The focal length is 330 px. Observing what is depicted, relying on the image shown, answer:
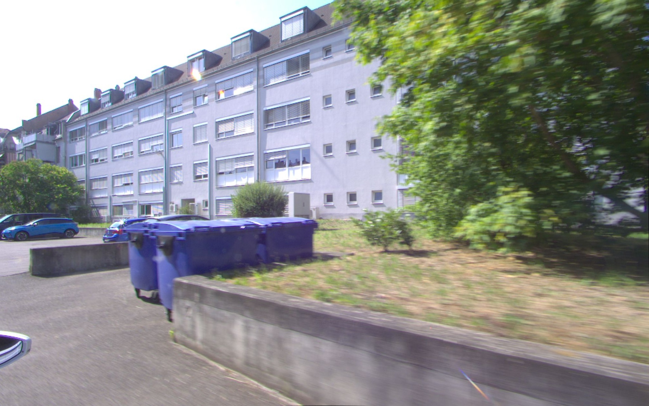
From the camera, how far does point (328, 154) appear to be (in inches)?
848

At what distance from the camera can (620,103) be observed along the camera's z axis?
4089mm

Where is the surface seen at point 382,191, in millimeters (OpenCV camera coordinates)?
(3385, -994, 19660)

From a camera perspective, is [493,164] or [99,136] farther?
[99,136]

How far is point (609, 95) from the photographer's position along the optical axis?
3.45 m

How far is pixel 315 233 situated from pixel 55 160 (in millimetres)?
51798

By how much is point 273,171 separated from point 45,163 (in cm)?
3052

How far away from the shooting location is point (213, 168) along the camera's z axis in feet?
89.7

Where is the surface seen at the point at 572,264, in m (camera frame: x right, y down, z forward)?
(3.29, 0.71, 4.42)

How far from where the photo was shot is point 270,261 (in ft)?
16.8

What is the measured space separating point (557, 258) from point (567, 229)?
998 mm

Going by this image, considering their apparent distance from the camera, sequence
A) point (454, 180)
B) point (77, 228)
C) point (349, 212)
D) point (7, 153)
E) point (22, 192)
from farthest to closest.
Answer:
point (7, 153) > point (22, 192) > point (77, 228) > point (349, 212) > point (454, 180)

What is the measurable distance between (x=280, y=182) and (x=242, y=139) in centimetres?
509

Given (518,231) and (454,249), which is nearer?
(518,231)

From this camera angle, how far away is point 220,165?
88.7 feet

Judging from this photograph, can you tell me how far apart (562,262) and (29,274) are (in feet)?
35.8

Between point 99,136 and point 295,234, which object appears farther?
point 99,136

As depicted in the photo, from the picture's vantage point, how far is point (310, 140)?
22176 millimetres

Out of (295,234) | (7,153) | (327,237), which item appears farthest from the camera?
(7,153)

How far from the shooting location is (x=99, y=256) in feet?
30.5

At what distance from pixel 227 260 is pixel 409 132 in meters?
3.23

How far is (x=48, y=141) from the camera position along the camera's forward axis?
42.6 m

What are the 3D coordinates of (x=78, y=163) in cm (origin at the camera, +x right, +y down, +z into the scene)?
(-3174, -567, 4277)
